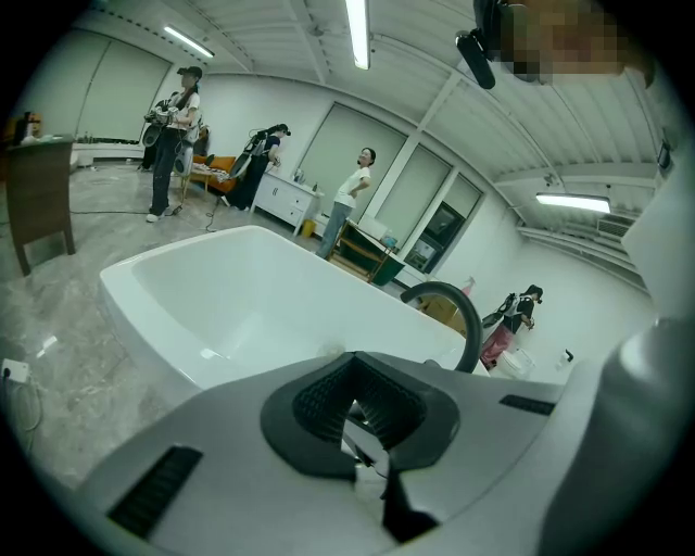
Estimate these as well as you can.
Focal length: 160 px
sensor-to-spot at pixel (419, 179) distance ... 2.65 meters
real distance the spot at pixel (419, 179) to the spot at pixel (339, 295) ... 2.95 meters
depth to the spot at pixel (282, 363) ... 0.73 meters
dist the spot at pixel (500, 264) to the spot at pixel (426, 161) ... 2.71 meters
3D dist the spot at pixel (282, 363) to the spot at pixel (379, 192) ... 2.92 meters
